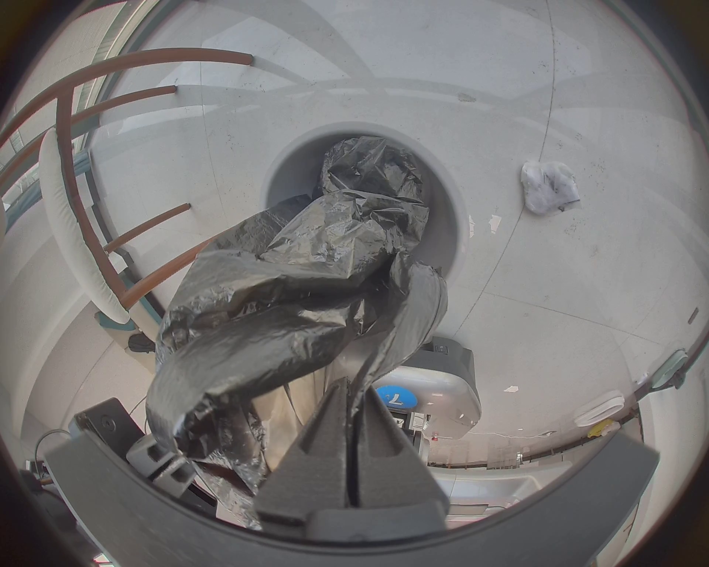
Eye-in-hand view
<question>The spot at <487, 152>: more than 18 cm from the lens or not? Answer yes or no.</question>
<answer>Yes</answer>
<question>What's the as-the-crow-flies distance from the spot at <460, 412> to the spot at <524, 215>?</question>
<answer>That's roughly 50.6 cm.</answer>
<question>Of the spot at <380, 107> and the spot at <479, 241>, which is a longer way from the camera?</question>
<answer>The spot at <479, 241> is more distant.</answer>
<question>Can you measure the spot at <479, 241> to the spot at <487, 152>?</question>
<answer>Just about 18.1 cm.</answer>
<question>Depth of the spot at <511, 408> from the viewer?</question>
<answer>78.8 cm, roughly.</answer>
